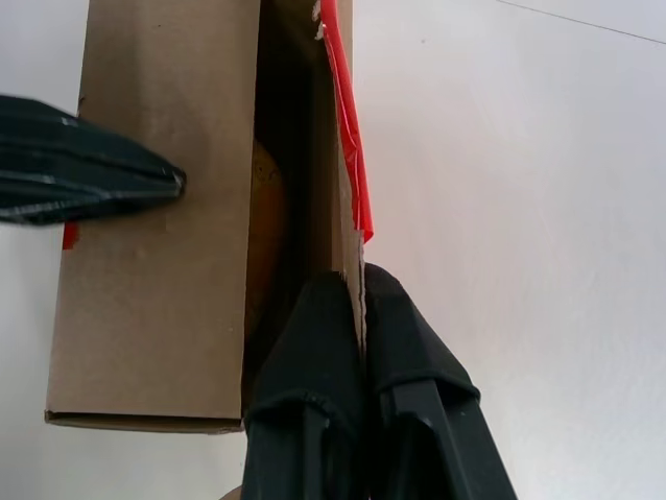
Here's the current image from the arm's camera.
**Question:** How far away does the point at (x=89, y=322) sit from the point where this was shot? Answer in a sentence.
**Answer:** It's roughly 9.3 cm from the lens.

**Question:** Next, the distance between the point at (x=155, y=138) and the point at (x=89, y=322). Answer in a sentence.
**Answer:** My estimate is 4.9 cm.

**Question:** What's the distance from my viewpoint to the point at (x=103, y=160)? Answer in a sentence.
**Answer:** The point at (x=103, y=160) sits about 10.1 cm away.

